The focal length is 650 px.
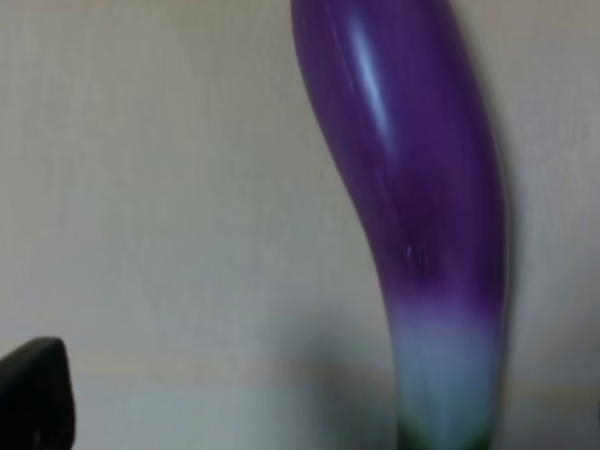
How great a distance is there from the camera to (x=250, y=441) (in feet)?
0.572

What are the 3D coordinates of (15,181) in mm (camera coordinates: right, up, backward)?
(-77, 12, -180)

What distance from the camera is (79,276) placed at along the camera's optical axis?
17.8 centimetres

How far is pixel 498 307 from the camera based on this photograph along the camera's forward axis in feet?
0.549

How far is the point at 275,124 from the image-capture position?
182 mm

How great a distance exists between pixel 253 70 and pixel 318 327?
7.3cm

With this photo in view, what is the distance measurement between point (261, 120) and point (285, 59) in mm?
19

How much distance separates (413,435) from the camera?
169 mm

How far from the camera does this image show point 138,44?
0.183m

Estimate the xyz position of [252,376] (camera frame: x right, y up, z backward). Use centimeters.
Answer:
(-1.3, -4.0, -17.6)

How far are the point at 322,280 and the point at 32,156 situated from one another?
0.282ft

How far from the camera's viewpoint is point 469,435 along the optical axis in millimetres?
166

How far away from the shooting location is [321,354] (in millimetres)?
178

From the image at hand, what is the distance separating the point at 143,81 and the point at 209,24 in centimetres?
2.4

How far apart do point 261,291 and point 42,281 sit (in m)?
0.058

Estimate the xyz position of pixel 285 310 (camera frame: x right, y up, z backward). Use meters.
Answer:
(-0.004, -0.023, -0.177)

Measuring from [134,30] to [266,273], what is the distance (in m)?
0.077

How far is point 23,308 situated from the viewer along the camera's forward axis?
178 millimetres
